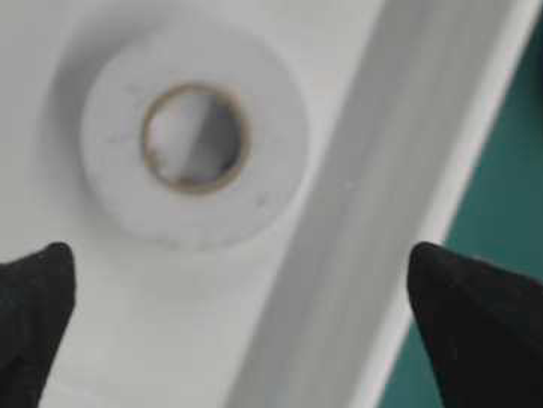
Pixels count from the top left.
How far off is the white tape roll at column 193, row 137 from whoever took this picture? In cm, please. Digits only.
33.0
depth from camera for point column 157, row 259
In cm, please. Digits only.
33.9
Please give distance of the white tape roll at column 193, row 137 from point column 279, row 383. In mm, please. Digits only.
94
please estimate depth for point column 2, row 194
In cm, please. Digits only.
33.2
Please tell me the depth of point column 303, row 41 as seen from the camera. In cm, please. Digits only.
33.8
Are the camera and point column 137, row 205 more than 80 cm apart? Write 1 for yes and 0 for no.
0
